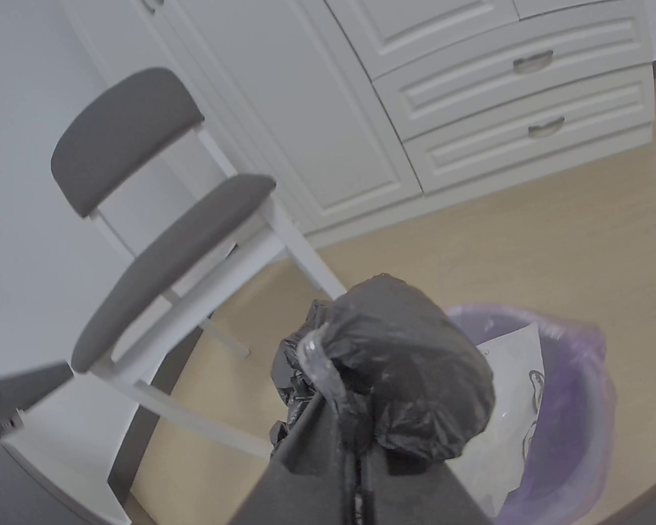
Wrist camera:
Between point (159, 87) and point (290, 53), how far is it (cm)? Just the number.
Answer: 33.1
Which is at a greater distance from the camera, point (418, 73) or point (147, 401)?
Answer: point (418, 73)
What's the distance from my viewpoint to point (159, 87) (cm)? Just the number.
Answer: 46.2
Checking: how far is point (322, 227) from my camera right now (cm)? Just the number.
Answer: 93.9
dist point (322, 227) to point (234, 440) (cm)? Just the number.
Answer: 70.9
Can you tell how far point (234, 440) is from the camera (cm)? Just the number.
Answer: 42.5
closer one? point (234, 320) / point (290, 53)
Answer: point (290, 53)
